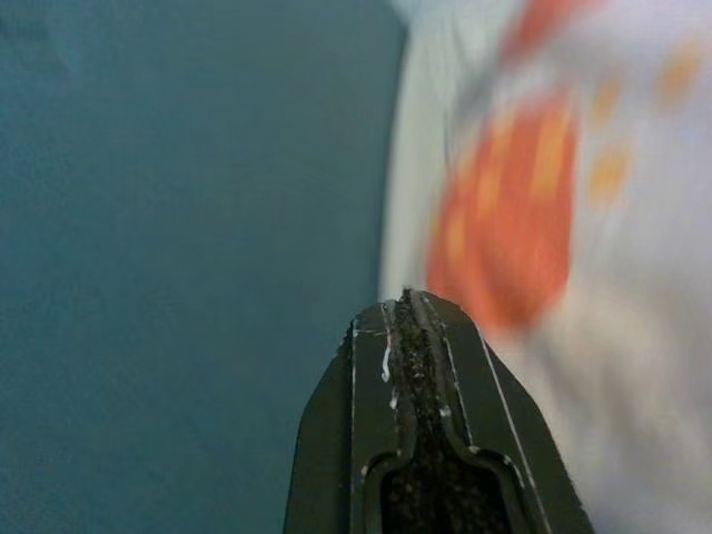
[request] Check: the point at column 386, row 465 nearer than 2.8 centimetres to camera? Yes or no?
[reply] No
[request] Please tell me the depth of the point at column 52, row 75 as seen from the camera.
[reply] 24.6 centimetres
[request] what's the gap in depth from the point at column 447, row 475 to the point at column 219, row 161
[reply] 25.4 centimetres
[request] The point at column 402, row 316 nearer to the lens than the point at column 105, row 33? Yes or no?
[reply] Yes
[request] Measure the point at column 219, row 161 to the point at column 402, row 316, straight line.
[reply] 26.6 centimetres
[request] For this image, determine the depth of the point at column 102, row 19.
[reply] 28.5 centimetres
